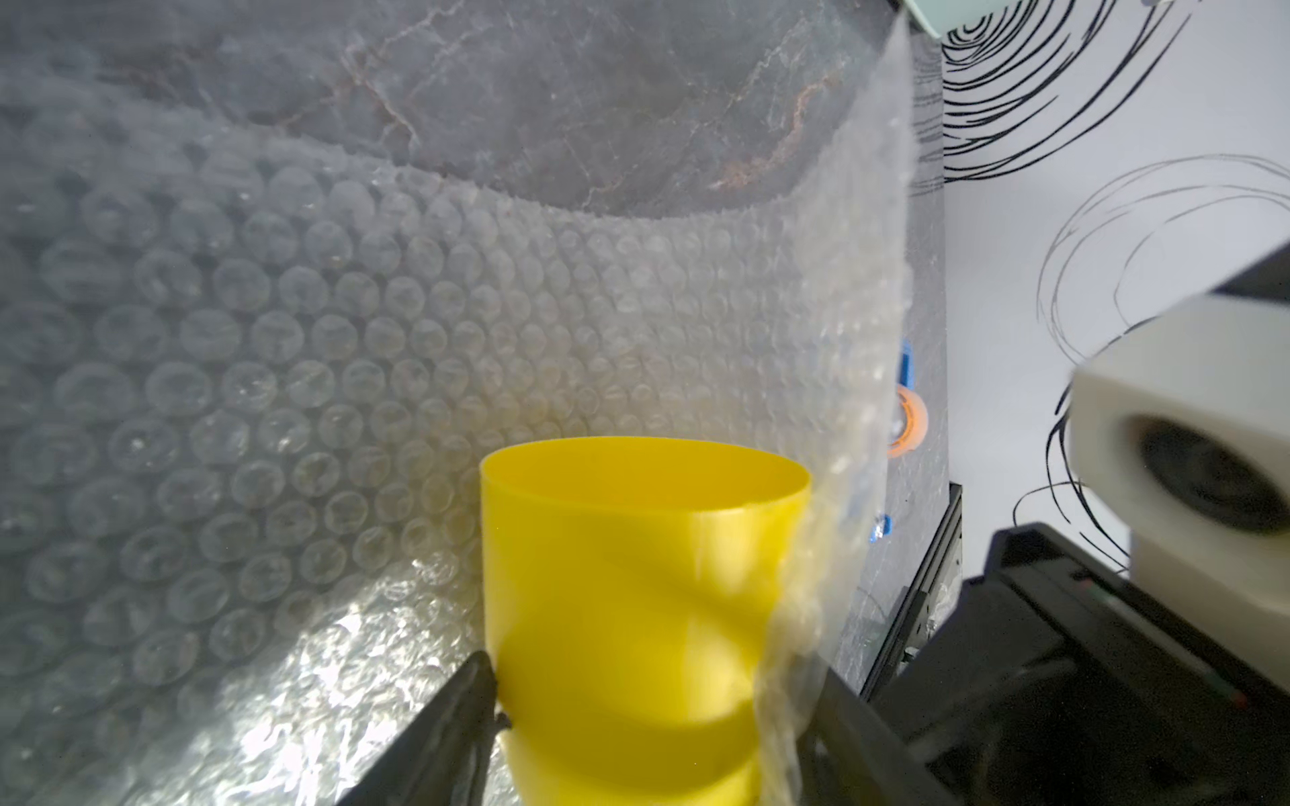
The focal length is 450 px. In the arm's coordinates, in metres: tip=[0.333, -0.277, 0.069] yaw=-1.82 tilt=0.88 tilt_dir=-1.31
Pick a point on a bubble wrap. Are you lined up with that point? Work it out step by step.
Bubble wrap: pixel (293, 323)
Going straight down, the gripper lands at: (641, 661)
Error right in the image ≈ -0.046 m
Error up in the image ≈ 0.067 m
Image right, in the arm's axes = (cos(yaw), sin(yaw)) = (cos(-1.82), sin(-1.82)) = (-0.247, -0.969)
Image up, in the arm's axes = (-sin(yaw), cos(yaw)) = (0.969, -0.247)
Move = error right · image right + error up · image up = -0.046 · (-0.247, -0.969) + 0.067 · (0.969, -0.247) = (0.076, 0.028) m
Goal = tip + move = (0.333, -0.277) + (0.076, 0.028) = (0.409, -0.249) m
Length of the move = √(0.076² + 0.028²) = 0.081 m
Lined up (within 0.02 m)? 0.081 ≥ 0.02, so no
